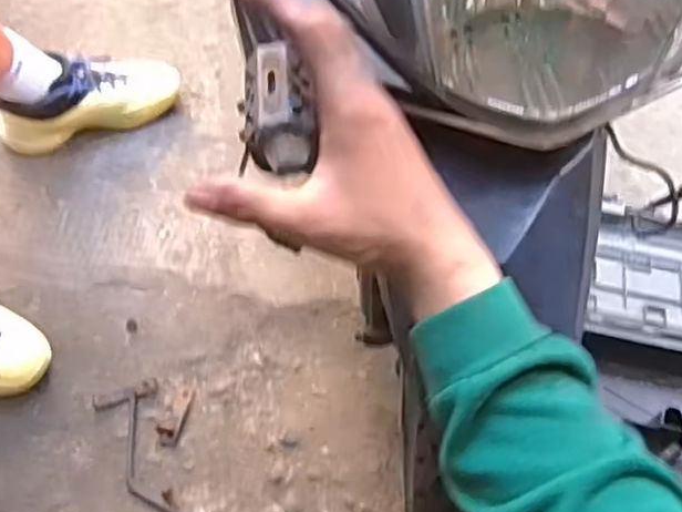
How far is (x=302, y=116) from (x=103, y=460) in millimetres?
704

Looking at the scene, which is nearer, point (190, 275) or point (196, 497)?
point (196, 497)

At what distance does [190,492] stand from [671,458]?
598 millimetres

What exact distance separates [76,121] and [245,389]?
1.698 feet

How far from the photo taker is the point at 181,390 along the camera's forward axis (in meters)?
0.975

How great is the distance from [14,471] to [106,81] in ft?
1.948

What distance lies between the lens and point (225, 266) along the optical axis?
3.480 feet

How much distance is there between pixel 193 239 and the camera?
109.1 centimetres

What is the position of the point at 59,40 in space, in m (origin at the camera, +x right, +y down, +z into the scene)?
(-0.526, -0.402, 1.401)

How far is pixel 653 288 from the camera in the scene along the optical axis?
1.037 metres

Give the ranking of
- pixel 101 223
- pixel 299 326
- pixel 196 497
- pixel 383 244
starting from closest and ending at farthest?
pixel 383 244, pixel 196 497, pixel 299 326, pixel 101 223

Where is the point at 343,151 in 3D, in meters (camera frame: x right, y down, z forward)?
(0.001, -0.050, 0.355)

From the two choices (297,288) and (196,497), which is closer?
(196,497)

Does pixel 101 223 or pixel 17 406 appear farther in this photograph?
pixel 101 223

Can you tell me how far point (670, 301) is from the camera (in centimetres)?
102.4

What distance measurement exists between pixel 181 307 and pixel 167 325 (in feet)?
0.101

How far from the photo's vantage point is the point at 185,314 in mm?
1032

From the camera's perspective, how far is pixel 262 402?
0.956 meters

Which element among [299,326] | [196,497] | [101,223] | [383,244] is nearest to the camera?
[383,244]

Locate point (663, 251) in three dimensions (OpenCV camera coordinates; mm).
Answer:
(479, -7, 1082)

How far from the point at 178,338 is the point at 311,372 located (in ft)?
0.636

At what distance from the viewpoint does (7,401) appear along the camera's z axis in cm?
93.3

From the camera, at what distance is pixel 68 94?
114.1cm
